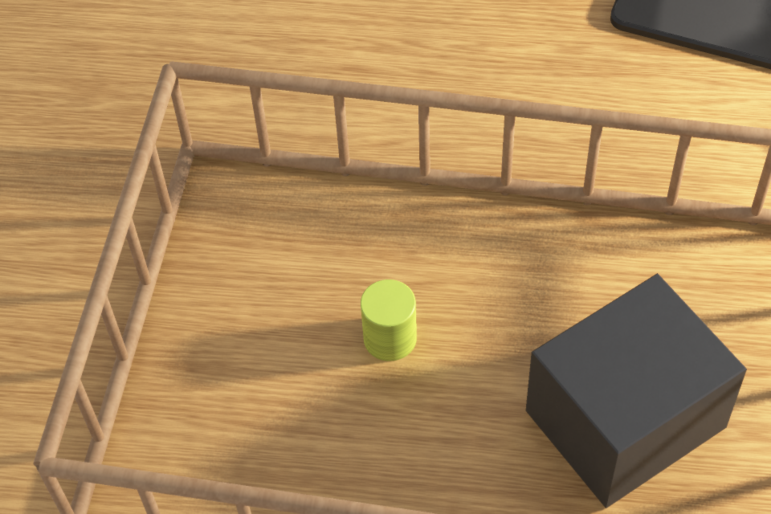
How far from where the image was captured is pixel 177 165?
2.938ft

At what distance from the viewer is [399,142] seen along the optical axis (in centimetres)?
91.3

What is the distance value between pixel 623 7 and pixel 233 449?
1.248ft

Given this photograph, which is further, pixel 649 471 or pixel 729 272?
pixel 729 272

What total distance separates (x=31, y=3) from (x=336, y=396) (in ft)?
1.171

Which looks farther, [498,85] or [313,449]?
[498,85]

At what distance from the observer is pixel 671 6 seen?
3.132ft

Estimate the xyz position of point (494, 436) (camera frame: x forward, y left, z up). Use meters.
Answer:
(0.803, -0.058, -0.096)

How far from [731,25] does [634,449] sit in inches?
13.08

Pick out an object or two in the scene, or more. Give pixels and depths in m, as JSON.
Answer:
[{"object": "cylinder", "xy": [389, 320], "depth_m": 0.800}]

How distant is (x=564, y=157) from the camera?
0.903m

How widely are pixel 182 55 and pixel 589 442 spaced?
0.380 m

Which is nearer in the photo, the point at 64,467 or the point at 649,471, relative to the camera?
the point at 64,467

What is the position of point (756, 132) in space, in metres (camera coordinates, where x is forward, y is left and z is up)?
(0.805, -0.198, 0.066)

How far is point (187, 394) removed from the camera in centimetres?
82.3

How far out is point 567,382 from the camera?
745 mm

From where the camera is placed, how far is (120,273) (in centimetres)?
86.8

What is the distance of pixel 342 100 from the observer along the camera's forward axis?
33.14 inches
